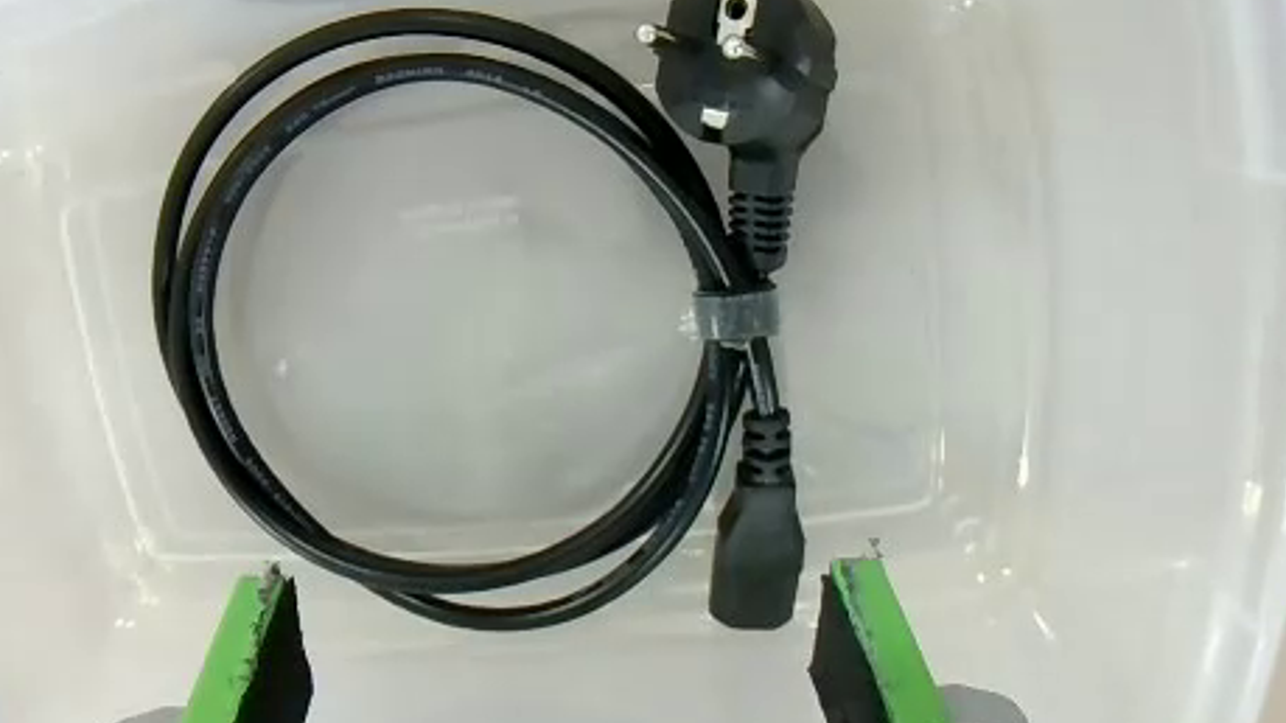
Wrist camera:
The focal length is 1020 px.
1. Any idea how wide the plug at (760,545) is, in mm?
~20 mm.
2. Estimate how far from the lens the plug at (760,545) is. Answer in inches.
~9.7 in.
